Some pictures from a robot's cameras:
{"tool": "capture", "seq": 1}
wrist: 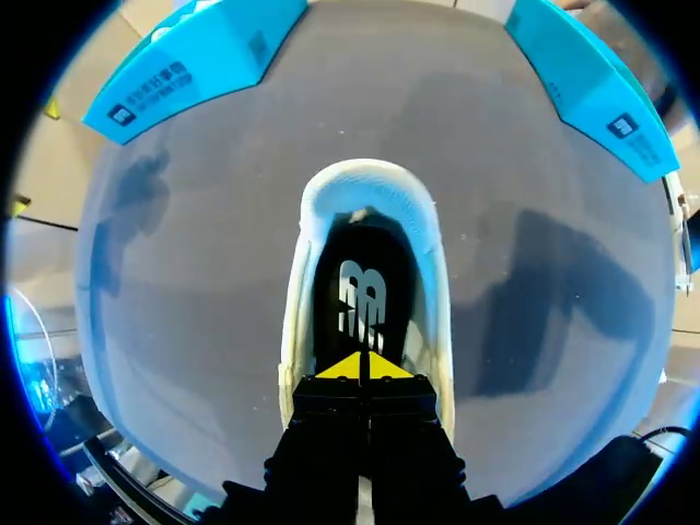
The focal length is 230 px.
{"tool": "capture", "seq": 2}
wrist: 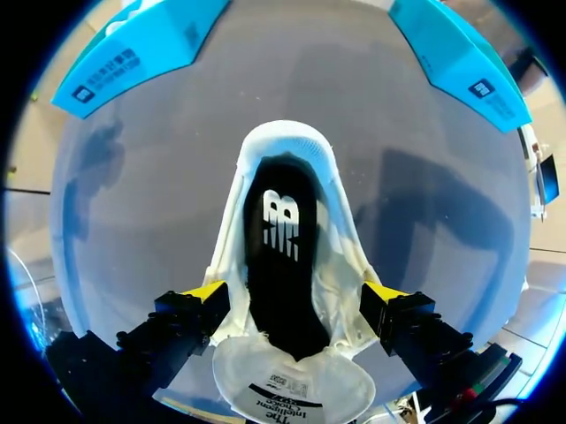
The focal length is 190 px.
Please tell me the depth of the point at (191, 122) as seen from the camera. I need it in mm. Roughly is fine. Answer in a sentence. The camera is 183mm from the point at (191, 122).
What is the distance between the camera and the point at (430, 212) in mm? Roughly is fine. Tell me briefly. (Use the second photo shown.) 202mm, roughly.
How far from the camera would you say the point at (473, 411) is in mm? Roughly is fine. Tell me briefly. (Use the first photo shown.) Maybe 170mm.
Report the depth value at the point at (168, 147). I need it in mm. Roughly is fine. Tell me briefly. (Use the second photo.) Maybe 181mm.
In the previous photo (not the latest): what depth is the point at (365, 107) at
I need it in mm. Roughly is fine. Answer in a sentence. It's roughly 186mm from the lens.
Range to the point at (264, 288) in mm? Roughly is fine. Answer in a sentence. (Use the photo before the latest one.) The depth is 180mm.
